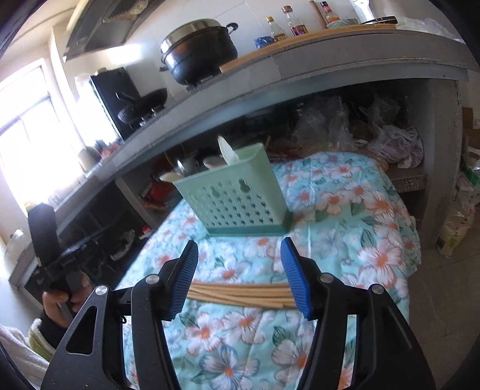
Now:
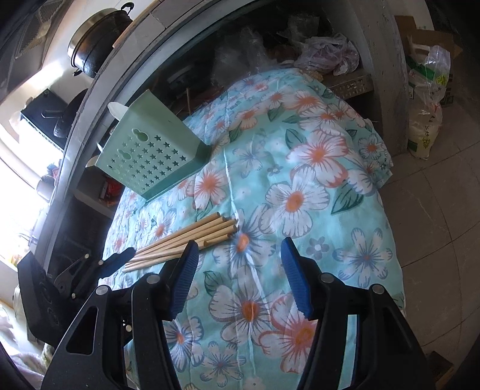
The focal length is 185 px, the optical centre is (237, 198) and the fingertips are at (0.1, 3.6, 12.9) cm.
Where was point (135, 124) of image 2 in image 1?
[244, 175]
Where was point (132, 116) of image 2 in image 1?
[245, 167]
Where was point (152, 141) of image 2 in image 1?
[252, 196]
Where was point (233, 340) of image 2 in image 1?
[284, 380]
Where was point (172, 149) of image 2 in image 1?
[266, 209]
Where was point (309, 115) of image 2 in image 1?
[382, 220]
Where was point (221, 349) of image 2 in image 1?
[271, 386]
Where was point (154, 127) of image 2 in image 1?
[261, 185]
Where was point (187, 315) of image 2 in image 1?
[248, 356]
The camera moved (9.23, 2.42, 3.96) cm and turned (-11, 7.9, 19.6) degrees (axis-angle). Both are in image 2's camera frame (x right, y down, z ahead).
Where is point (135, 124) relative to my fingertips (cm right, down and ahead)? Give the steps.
Same point in image 1: (244, 175)
Lens distortion: too large to triangulate
Estimated depth ≈ 20.3 cm
Right of the camera ≈ -13.5 cm
Down from the camera ≈ -9.7 cm
From the fingertips = (right, down, depth) − fingertips = (-13.5, -9.7, 20.3) − (0.1, 3.6, 12.9) = (-13.6, -13.3, 7.4) cm
Would the fingertips close on that exact spot? no
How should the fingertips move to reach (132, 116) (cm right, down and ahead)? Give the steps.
Same point in image 1: (245, 167)
Lens distortion: too large to triangulate
Estimated depth ≈ 19.2 cm
Right of the camera ≈ -13.6 cm
Down from the camera ≈ -10.5 cm
From the fingertips = (right, down, depth) − fingertips = (-13.6, -10.5, 19.2) − (0.1, 3.6, 12.9) = (-13.7, -14.1, 6.3) cm
Would the fingertips close on that exact spot? no
